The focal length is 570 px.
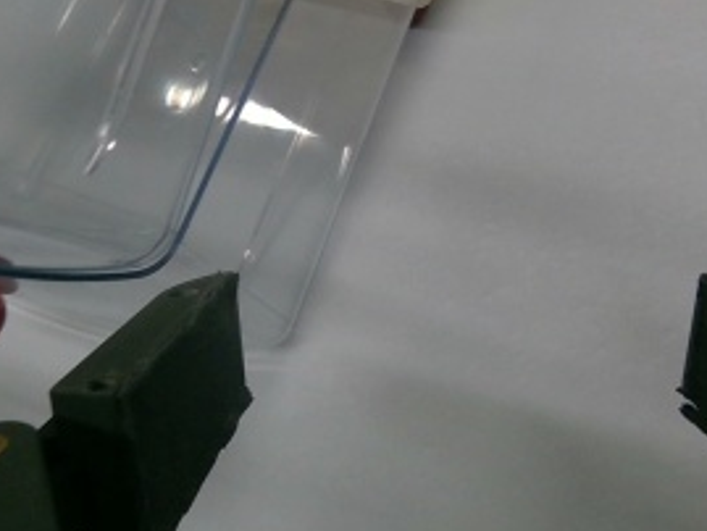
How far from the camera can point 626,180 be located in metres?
0.156

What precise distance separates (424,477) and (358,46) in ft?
0.475

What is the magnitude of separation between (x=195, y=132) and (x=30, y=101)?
0.222ft

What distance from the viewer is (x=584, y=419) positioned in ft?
0.417

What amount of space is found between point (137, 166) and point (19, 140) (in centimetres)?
4.8

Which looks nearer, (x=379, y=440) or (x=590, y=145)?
(x=379, y=440)

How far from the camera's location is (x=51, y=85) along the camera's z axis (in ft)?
0.713

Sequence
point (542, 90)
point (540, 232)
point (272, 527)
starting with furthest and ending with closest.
point (542, 90) → point (540, 232) → point (272, 527)

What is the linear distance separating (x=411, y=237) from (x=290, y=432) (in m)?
0.060

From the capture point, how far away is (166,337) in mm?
75

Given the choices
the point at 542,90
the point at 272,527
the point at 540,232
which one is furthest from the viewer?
the point at 542,90

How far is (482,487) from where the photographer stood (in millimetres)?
125

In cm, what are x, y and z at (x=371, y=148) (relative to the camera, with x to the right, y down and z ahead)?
(0.6, -3.6, 17.8)

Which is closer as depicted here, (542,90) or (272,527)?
(272,527)

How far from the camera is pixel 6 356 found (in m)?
0.164

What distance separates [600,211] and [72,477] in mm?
137

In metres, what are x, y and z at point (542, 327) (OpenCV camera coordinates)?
(0.048, 0.016, 0.140)

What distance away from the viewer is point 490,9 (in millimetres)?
199

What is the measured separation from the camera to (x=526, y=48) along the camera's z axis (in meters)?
0.187

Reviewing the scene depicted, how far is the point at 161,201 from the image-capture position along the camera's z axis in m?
0.182

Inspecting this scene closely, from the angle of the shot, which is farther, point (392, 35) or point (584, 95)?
point (392, 35)

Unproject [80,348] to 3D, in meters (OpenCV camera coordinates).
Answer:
(-0.073, 0.022, 0.162)

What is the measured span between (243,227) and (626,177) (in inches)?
4.41
